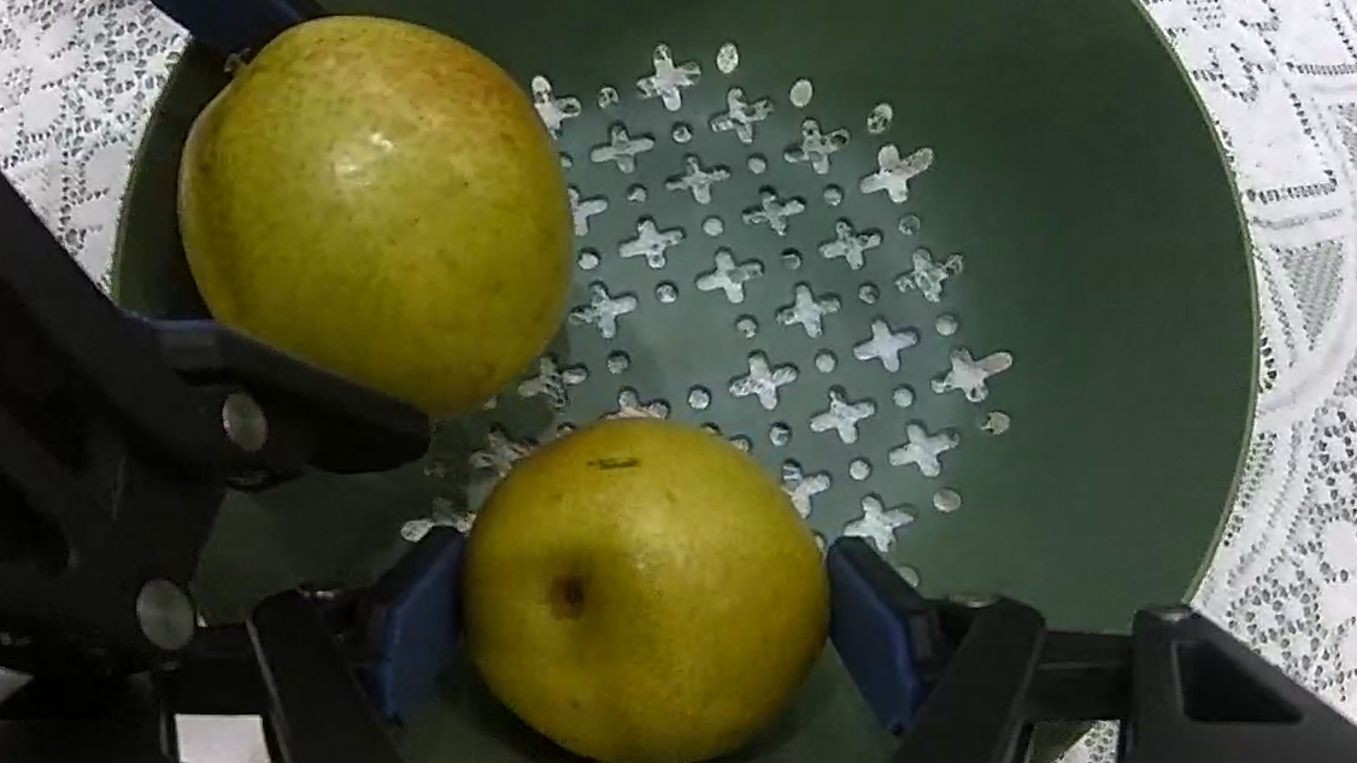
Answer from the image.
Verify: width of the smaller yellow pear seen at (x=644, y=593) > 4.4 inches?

No.

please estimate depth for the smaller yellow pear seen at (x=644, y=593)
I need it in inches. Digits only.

4.6

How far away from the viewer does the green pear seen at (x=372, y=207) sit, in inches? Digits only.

4.8

